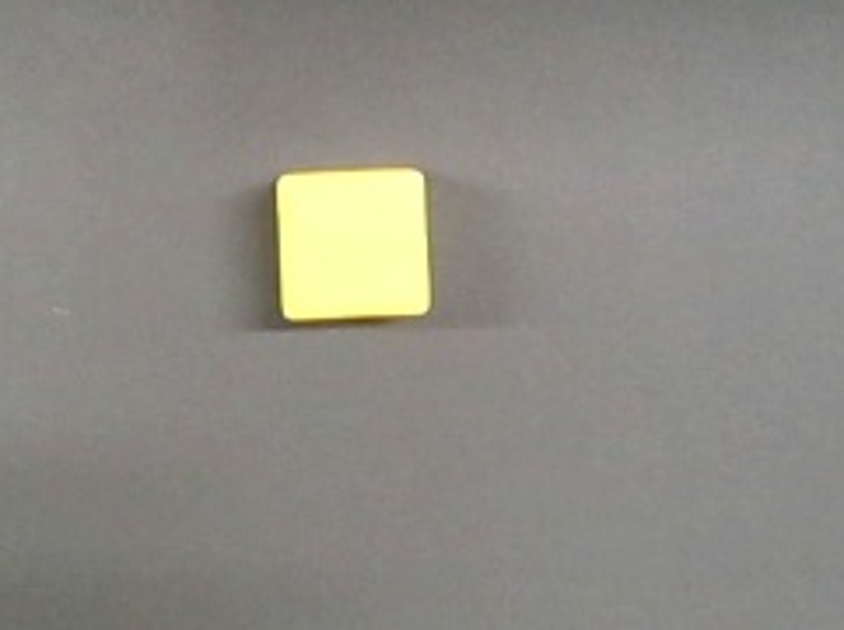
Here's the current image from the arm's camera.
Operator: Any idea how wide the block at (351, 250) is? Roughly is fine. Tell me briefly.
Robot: For the block at (351, 250), the width is 5 centimeters.
